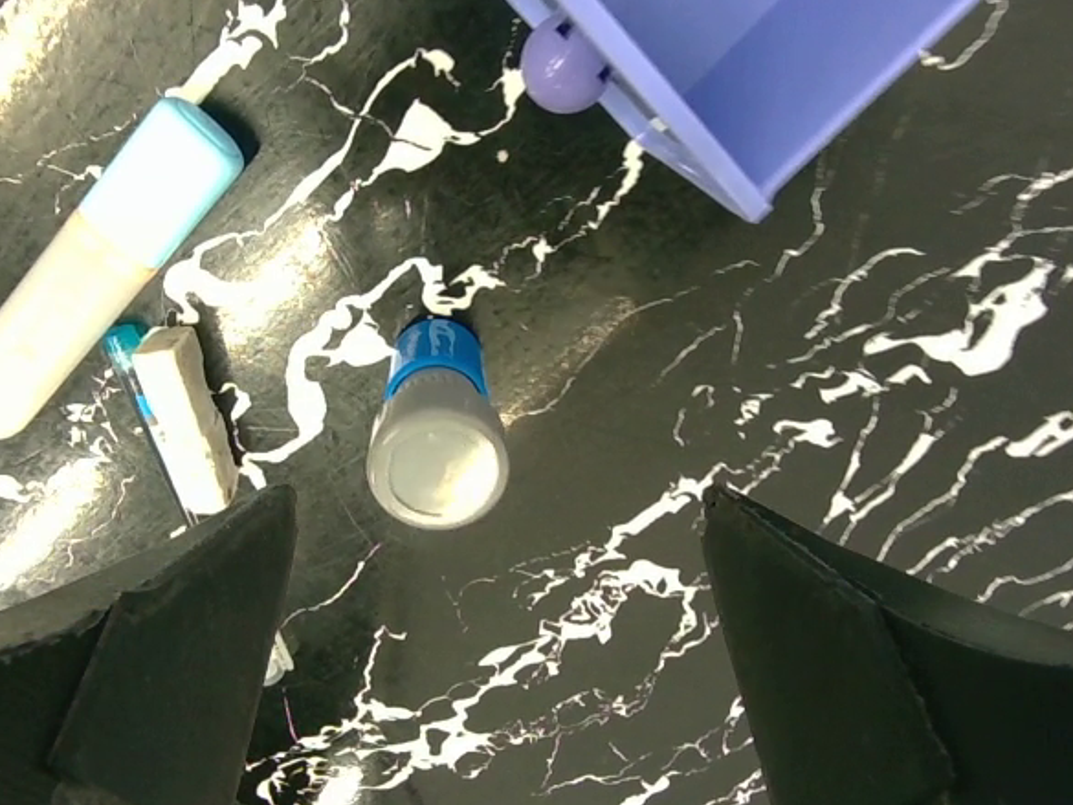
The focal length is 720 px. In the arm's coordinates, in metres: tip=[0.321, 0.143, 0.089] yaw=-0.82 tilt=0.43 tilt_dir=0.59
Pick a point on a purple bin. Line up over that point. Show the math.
Purple bin: at (771, 52)
Going straight down, the gripper lands at: (489, 460)
Error right in the picture: about 0.067 m
Error up in the picture: about 0.084 m
Picture right, in the arm's axes = (cos(yaw), sin(yaw)) = (cos(-0.82), sin(-0.82)) = (0.682, -0.731)
Picture up, in the arm's axes = (-sin(yaw), cos(yaw)) = (0.731, 0.682)
Move = error right * picture right + error up * picture up = 0.067 * (0.682, -0.731) + 0.084 * (0.731, 0.682) = (0.107, 0.008) m
New position = tip + move = (0.321, 0.143) + (0.107, 0.008) = (0.428, 0.151) m
Length of the move = sqrt(0.107^2 + 0.008^2) = 0.107 m
Lined up already (within 0.02 m)? 0.107 >= 0.02, so no
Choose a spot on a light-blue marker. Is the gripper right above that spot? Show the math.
Light-blue marker: at (92, 290)
Going straight down, the gripper lands at: (489, 460)
Error right in the picture: about -0.102 m
Error up in the picture: about 0.030 m
Picture right, in the arm's axes = (cos(yaw), sin(yaw)) = (cos(-0.82), sin(-0.82)) = (0.682, -0.731)
Picture up, in the arm's axes = (-sin(yaw), cos(yaw)) = (0.731, 0.682)
Move = error right * picture right + error up * picture up = -0.102 * (0.682, -0.731) + 0.030 * (0.731, 0.682) = (-0.048, 0.095) m
New position = tip + move = (0.321, 0.143) + (-0.048, 0.095) = (0.273, 0.238) m
Length of the move = sqrt((-0.048)^2 + 0.095^2) = 0.106 m
Lined up (within 0.02 m)? 0.106 >= 0.02, so no
